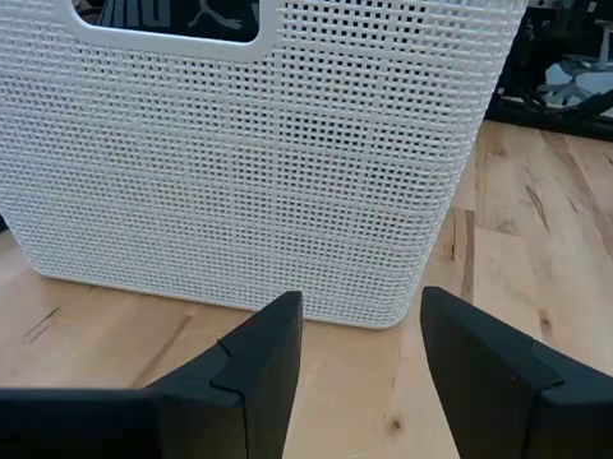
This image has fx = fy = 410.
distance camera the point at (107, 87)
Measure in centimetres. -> 19.5 cm
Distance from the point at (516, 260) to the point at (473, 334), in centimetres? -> 29.8 cm
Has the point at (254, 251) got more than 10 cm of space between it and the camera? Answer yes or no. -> yes
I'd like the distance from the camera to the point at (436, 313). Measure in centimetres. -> 9.2 cm
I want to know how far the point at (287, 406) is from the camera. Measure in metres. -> 0.084 m
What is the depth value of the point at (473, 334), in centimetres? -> 7.4 cm
